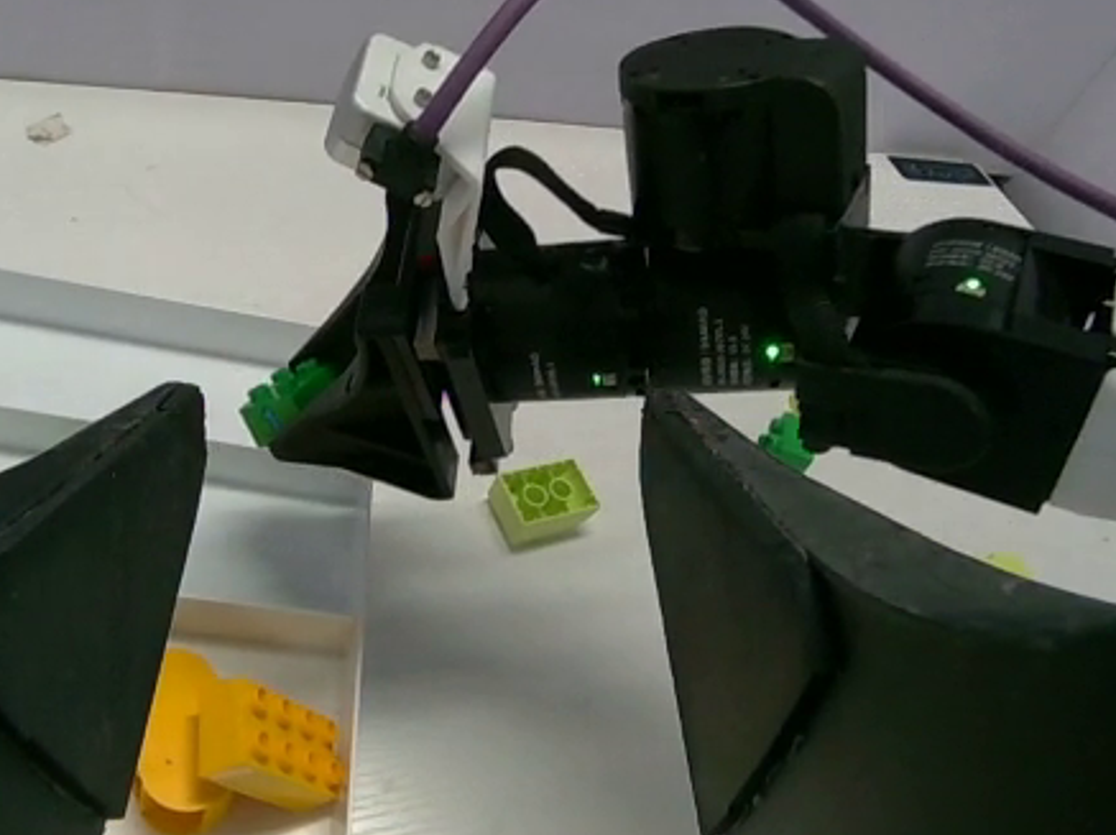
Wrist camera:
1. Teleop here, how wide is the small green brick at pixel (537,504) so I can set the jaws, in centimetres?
5.3cm
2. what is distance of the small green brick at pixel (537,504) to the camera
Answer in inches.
20.4in
